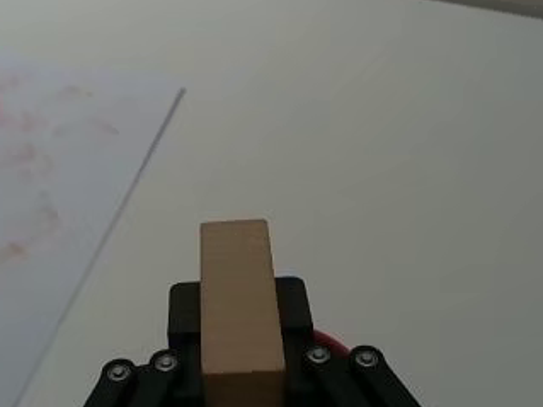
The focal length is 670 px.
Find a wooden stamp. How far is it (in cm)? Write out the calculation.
Location: (237, 283)
Endpoints: (199, 330), (279, 327)
Size in pixels = sqrt((279 - 199)^2 + (330 - 327)^2) = 80 px
Actual size: about 1.8 cm
Depth = focal length * actual size / size in pixels = 670 * 1.8 / 80 = 15.1 cm
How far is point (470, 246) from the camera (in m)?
0.254
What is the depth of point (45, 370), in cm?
20.2
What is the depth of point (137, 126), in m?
0.298
